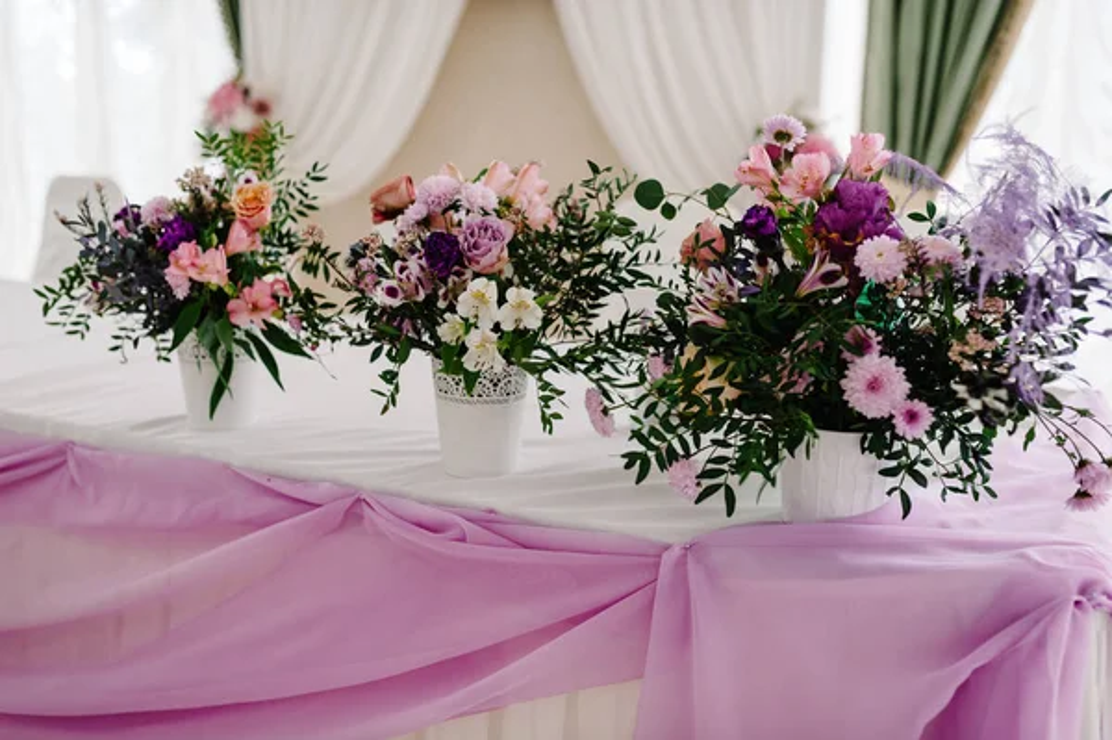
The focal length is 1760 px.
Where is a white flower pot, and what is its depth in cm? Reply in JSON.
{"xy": [480, 421], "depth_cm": 212.0}
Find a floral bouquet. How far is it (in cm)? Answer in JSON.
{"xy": [490, 280], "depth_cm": 200.3}
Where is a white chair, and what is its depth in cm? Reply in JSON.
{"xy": [56, 232], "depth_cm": 385.7}
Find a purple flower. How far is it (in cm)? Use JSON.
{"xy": [855, 217], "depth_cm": 189.3}
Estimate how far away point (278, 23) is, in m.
4.677
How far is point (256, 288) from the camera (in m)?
2.219
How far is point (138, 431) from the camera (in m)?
2.308
